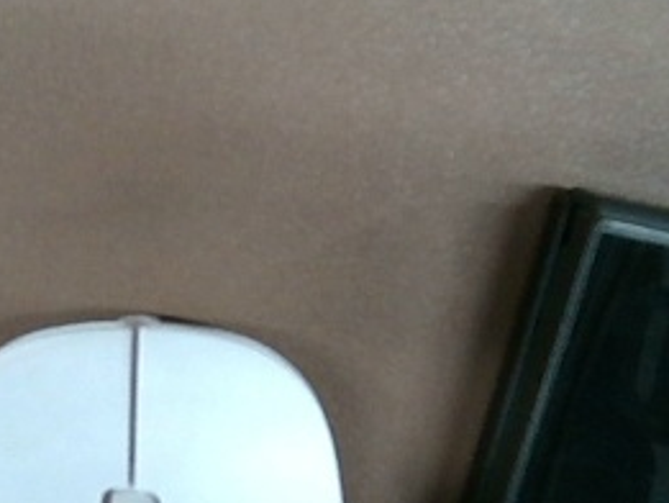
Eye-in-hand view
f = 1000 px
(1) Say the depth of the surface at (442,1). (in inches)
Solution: Around 5.3 in.
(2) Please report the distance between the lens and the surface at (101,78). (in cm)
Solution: Around 12.9 cm.
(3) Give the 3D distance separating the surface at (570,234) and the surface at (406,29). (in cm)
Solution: Around 3.4 cm.
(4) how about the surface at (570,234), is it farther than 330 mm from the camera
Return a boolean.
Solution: False
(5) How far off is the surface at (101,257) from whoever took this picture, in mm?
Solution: Around 133 mm.
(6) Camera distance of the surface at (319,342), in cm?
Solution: Around 14.0 cm.
